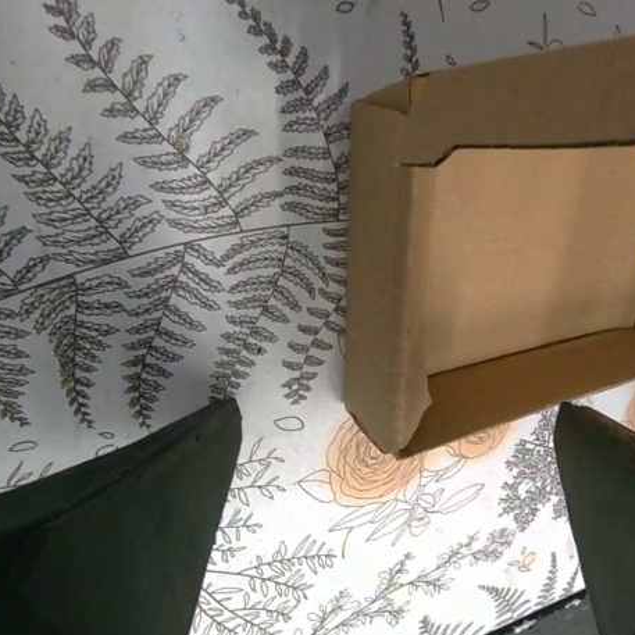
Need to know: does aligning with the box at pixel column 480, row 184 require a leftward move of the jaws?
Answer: no
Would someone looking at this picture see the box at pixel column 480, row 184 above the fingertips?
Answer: yes
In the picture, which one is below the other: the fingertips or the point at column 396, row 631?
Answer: the point at column 396, row 631
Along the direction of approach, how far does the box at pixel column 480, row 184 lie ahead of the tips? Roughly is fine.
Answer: ~2 inches
